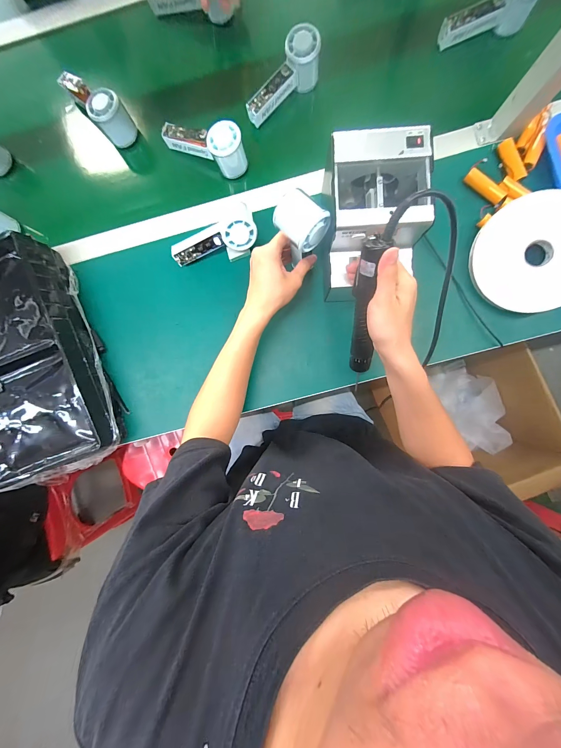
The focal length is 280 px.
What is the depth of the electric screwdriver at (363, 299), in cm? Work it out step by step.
Edge pixels: (378, 235), (354, 372)
Real size across the view: about 18.9 cm
Apparent size = sqrt((378 - 354)^2 + (372 - 235)^2) = 139 px
Depth = focal length * real size / apparent size = 280 * 18.9 / 139 = 38.1 cm
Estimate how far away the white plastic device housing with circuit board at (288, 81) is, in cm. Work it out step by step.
Edge pixels: (316, 27), (256, 128)
Real size across the view: about 20.2 cm
Apparent size = sqrt((316 - 256)^2 + (128 - 27)^2) = 117 px
Depth = focal length * real size / apparent size = 280 * 20.2 / 117 = 48.3 cm
